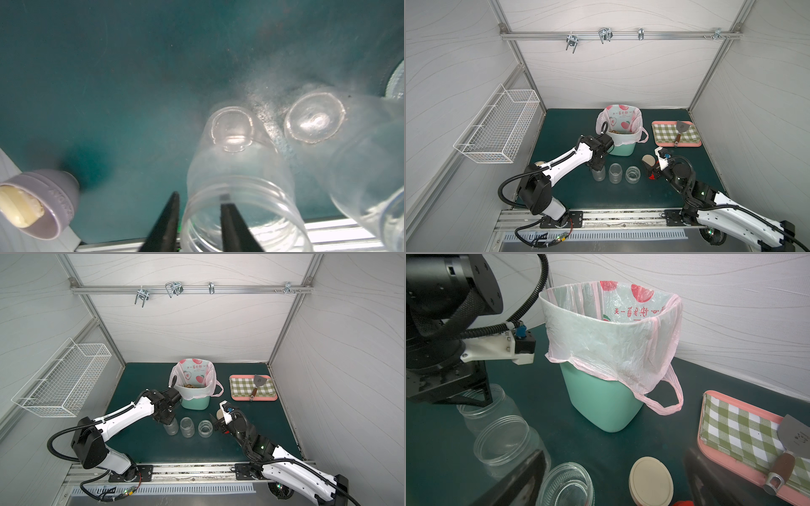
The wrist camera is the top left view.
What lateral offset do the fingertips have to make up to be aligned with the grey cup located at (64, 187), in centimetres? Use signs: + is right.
-22
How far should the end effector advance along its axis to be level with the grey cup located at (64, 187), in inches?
4
